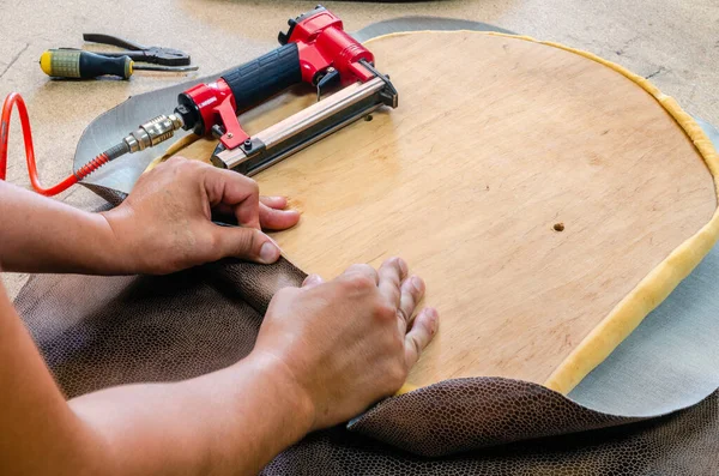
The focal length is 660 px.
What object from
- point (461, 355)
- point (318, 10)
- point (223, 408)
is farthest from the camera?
point (318, 10)

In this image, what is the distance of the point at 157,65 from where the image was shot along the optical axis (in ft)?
4.74

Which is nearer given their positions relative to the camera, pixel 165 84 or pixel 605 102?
pixel 605 102

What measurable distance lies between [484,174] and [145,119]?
0.62m

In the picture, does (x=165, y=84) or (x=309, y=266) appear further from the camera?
(x=165, y=84)

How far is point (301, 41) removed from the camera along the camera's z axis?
3.48ft

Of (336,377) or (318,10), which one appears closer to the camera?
(336,377)

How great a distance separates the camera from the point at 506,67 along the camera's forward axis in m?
1.08

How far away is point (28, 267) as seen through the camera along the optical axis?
726 mm

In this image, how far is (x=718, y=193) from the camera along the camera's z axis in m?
0.88

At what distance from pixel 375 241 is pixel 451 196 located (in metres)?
0.13

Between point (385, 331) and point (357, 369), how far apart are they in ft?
0.16

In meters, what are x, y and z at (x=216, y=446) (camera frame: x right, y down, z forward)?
(-0.12, 0.17, 0.54)

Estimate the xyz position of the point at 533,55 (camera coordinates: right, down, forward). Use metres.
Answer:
(0.29, -0.30, 1.10)

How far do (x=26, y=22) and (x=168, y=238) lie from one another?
1140 mm

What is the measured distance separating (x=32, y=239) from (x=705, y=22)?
1.56 metres

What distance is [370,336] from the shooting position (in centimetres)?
67

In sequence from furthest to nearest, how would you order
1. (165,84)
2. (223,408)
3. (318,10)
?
(165,84), (318,10), (223,408)

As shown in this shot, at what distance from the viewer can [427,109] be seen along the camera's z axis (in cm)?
102

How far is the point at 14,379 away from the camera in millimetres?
397

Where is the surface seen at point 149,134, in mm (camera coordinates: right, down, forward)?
(-299, -147, 933)

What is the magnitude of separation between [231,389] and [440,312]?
0.28 meters

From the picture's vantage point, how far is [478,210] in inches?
34.2
